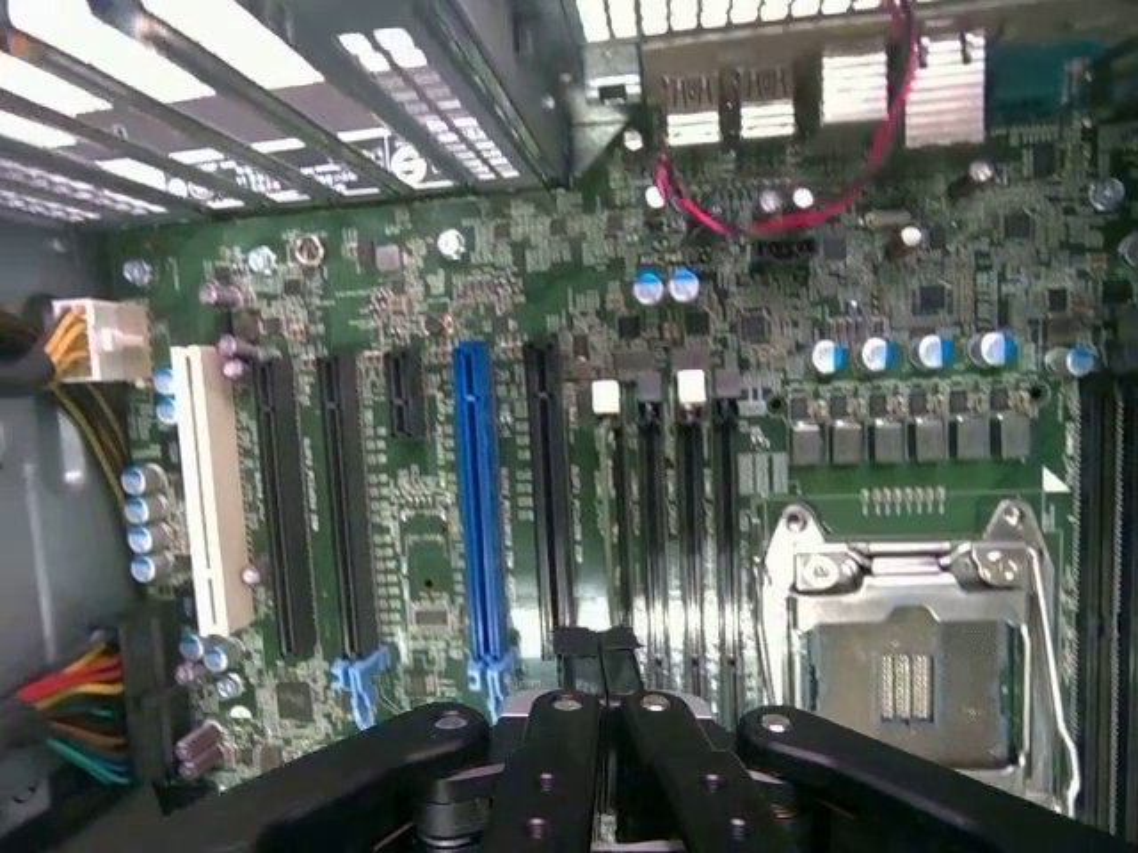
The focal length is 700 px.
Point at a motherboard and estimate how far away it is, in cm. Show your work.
Pixel: (491, 422)
Opposite edges: (137, 464), (1078, 464)
Size in pixels = 1078 - 137 = 941 px
Actual size ~ 27.4 cm
Distance = focal length * actual size / size in pixels = 700 * 27.4 / 941 = 20.4 cm
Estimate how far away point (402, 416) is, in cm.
20.2
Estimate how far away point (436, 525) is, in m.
0.209
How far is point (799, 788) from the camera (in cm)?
9.4
